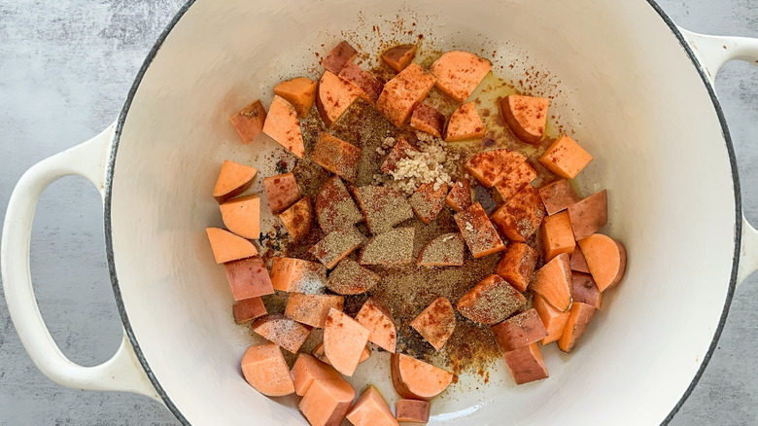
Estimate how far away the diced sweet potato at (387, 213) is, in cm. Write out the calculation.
Edges: (369, 185), (389, 230)
True size: about 2.4 cm
Size in the image = sqrt((389 - 369)^2 + (230 - 185)^2) = 49 px
Focal length: about 510 px
Depth = focal length * true size / size in the image = 510 * 2.4 / 49 = 25.0 cm
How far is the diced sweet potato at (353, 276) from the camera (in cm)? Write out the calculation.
Edges: (333, 269), (370, 290)
True size: about 2.1 cm
Size in the image = sqrt((370 - 333)^2 + (290 - 269)^2) = 43 px
Depth = focal length * true size / size in the image = 510 * 2.1 / 43 = 24.9 cm
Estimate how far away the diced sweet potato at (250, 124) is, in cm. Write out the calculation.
Edges: (236, 131), (266, 112)
True size: about 1.8 cm
Size in the image = sqrt((266 - 236)^2 + (131 - 112)^2) = 36 px
Depth = focal length * true size / size in the image = 510 * 1.8 / 36 = 25.5 cm
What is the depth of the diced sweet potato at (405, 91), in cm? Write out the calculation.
Edges: (422, 67), (384, 117)
True size: about 3.1 cm
Size in the image = sqrt((422 - 384)^2 + (117 - 67)^2) = 63 px
Depth = focal length * true size / size in the image = 510 * 3.1 / 63 = 25.1 cm
